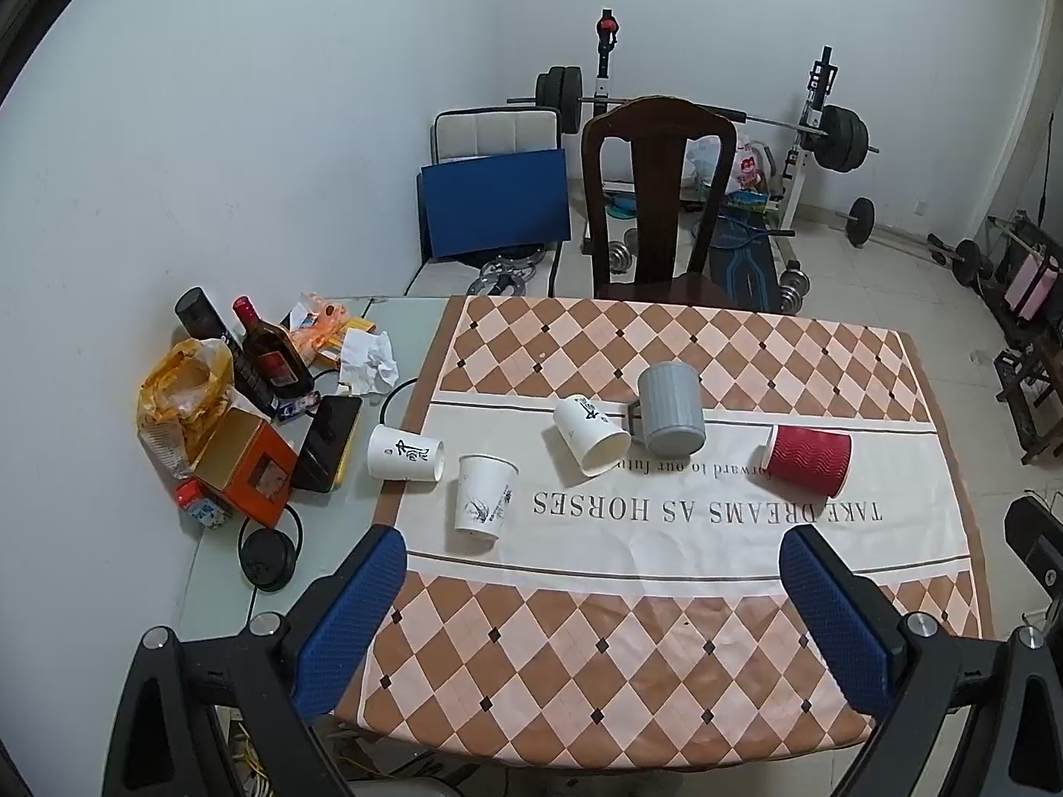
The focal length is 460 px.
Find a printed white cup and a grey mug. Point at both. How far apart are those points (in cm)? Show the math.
Printed white cup: pixel (400, 455), depth ≈ 45.1 cm
Grey mug: pixel (667, 422), depth ≈ 47.0 cm
Difference across the image ≈ 28.4 cm
Depth difference = 47.0 − 45.1 = 1.9 cm
Total distance = √(difference across the image² + depth difference²) = √(28.4² + 1.9²) = 28.5 cm
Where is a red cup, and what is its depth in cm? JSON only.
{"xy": [807, 459], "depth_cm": 44.5}
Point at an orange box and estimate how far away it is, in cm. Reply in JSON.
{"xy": [247, 462], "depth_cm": 38.8}
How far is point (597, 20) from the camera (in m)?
1.42
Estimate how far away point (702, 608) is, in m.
0.40
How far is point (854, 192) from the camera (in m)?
1.95
